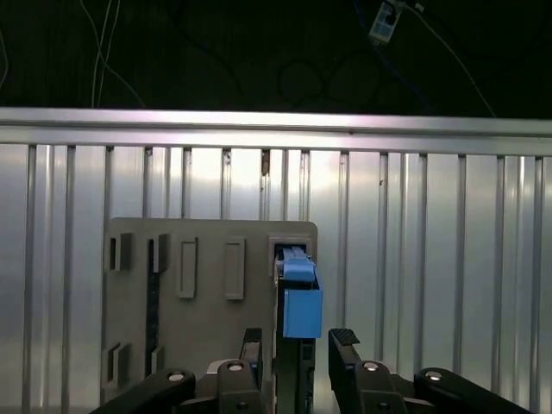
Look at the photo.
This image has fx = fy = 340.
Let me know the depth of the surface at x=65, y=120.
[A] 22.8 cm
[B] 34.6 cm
[B]

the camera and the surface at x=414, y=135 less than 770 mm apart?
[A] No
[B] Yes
[B]

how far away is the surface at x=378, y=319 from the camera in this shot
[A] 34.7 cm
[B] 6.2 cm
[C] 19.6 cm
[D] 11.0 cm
[A]

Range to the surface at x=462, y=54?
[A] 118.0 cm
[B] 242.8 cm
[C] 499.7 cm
[A]

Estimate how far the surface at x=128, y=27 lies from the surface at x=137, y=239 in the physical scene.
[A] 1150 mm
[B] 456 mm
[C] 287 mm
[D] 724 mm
[A]

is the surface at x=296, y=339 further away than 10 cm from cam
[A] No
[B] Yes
[B]

